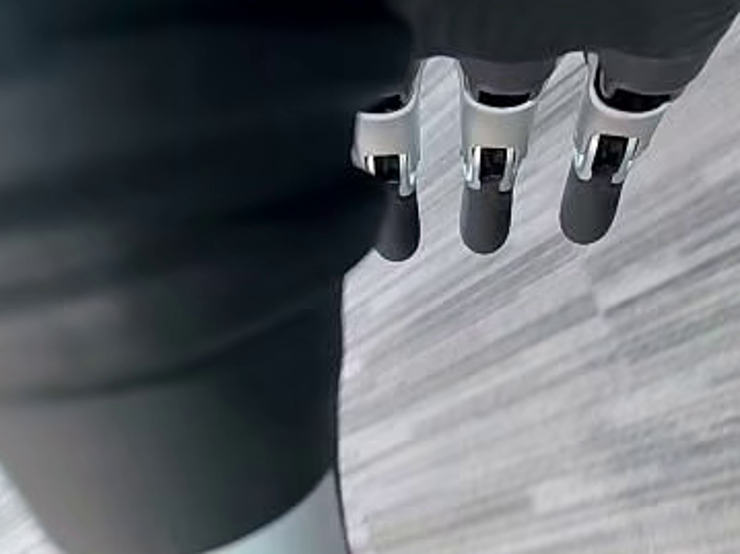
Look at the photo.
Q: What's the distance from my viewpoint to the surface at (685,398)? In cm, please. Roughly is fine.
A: roughly 59 cm
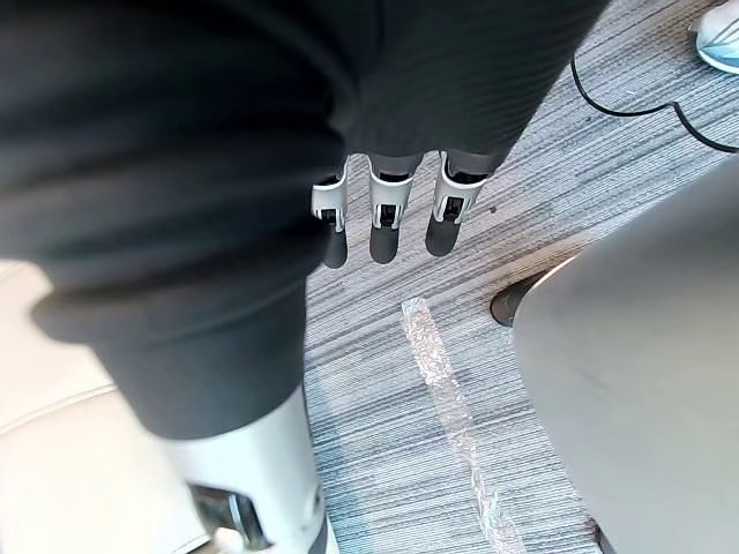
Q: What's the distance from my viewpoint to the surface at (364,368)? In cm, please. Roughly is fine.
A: roughly 64 cm
